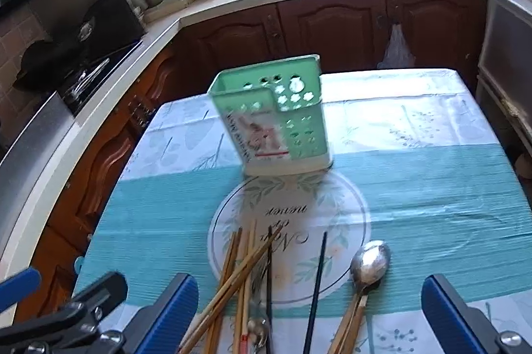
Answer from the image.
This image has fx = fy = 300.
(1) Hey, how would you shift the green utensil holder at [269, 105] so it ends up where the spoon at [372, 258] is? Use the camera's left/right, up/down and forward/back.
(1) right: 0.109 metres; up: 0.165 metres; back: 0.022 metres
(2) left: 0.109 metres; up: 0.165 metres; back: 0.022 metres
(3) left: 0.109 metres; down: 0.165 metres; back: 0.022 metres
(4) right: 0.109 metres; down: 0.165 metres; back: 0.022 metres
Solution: (4) right: 0.109 metres; down: 0.165 metres; back: 0.022 metres
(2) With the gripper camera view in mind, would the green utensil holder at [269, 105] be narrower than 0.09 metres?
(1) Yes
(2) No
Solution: (2) No
